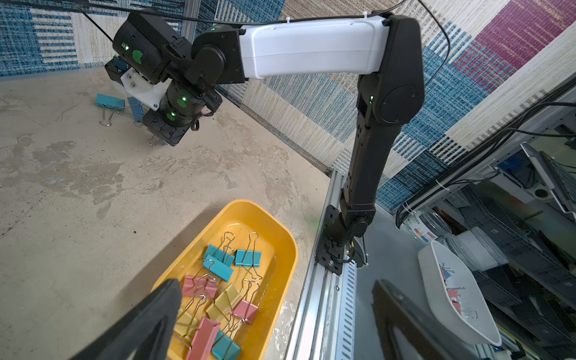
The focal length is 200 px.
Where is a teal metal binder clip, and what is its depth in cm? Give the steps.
Pixel: (213, 264)
Endpoints: (204, 259), (230, 276)
Size in pixels = √((230 − 204)² + (276 − 259)²) = 31 px
Actual size ≈ 5.0 cm
Distance from the camera = focal length × actual size ÷ size in pixels = 200 × 5.0 ÷ 31 = 32.3 cm
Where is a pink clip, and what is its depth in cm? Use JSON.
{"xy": [202, 285], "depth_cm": 31.9}
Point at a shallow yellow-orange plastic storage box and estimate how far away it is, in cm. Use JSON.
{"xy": [243, 218], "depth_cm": 42.8}
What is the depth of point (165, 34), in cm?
25.9
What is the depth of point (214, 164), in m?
0.52
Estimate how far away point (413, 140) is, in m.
0.64
